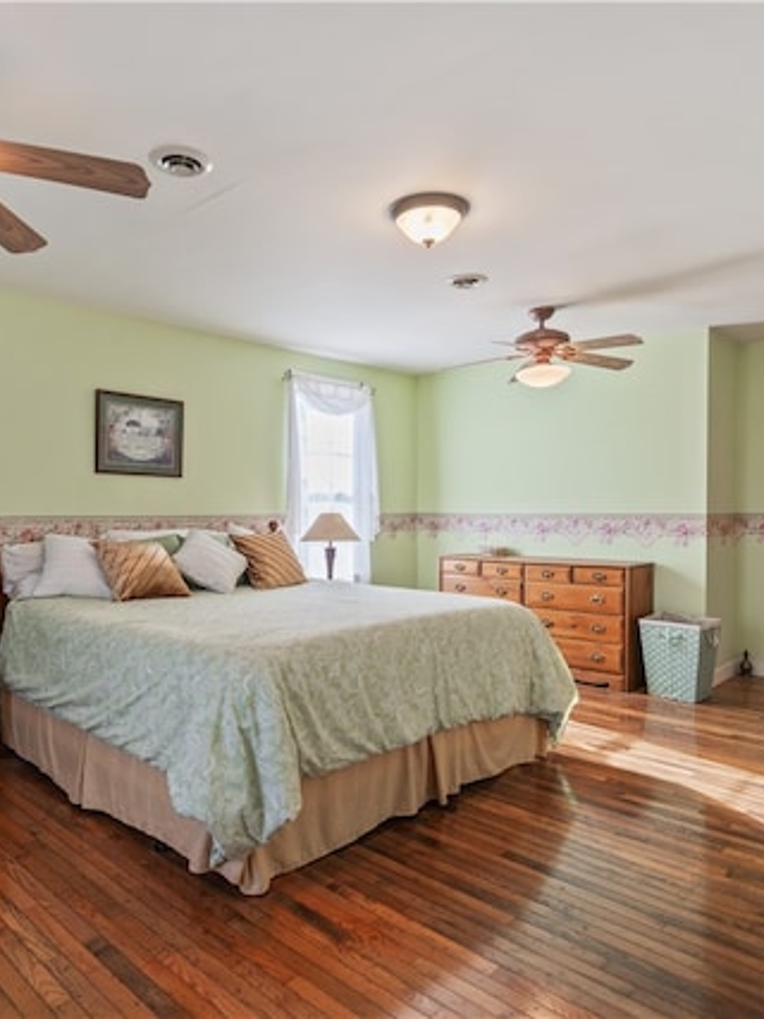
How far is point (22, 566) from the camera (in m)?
3.543
